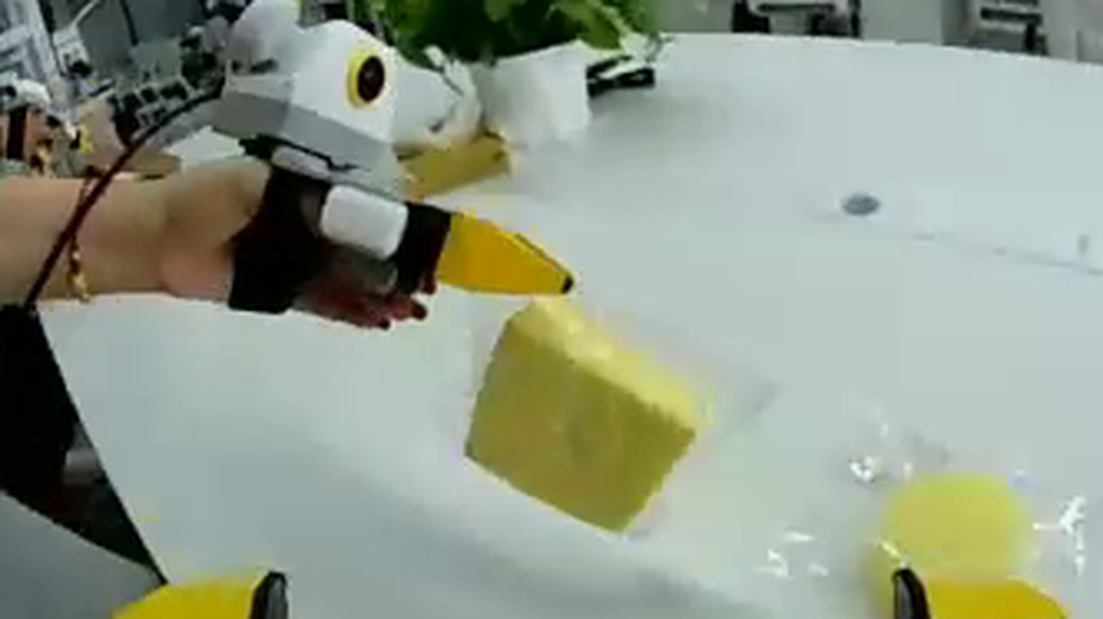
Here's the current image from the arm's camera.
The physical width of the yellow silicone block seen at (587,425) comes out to 8.1 cm.
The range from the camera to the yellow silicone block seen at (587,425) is 26.4 cm.
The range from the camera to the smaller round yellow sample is 26.9 cm.
